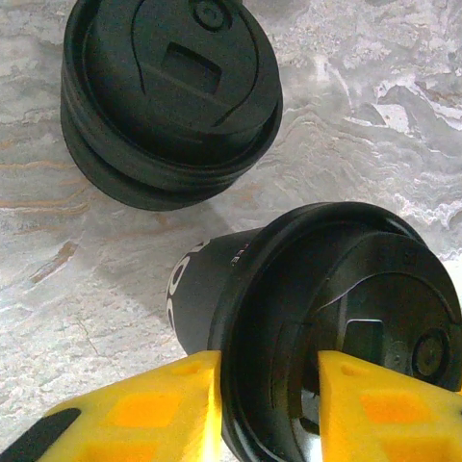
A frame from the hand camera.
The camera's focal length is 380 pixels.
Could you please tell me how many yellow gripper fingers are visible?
Two yellow fingers
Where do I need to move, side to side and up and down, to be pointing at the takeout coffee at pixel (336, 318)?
right 0.7 inches, up 0.4 inches
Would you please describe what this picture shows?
A yellow gripper is positioned at a black cup with a black lid, with more black lids nearby on a grey, marble-patterned surface.
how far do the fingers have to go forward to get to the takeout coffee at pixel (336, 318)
roughly 0.4 inches
